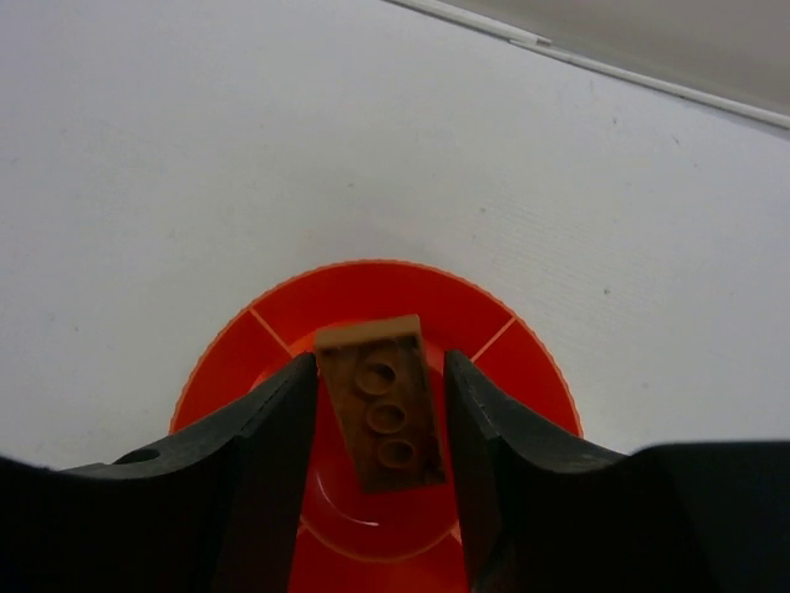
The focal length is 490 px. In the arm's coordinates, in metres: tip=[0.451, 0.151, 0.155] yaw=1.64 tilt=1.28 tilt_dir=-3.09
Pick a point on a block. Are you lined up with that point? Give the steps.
Block: pixel (372, 363)
Where the gripper would land, going straight down: (380, 363)
Error right in the picture ≈ -0.003 m
Error up in the picture ≈ -0.005 m
Picture right, in the arm's axes = (cos(yaw), sin(yaw)) = (cos(1.64), sin(1.64)) = (-0.069, 0.998)
Picture up, in the arm's axes = (-sin(yaw), cos(yaw)) = (-0.998, -0.069)
Move = error right × picture right + error up × picture up = -0.003 × (-0.069, 0.998) + (-0.005) × (-0.998, -0.069) = (0.005, -0.003) m
Target = tip + move = (0.451, 0.151) + (0.005, -0.003) = (0.456, 0.148) m
Distance to move = √(0.005² + (-0.003)²) = 0.006 m
Lined up (within 0.02 m)? 0.006 < 0.02, so yes
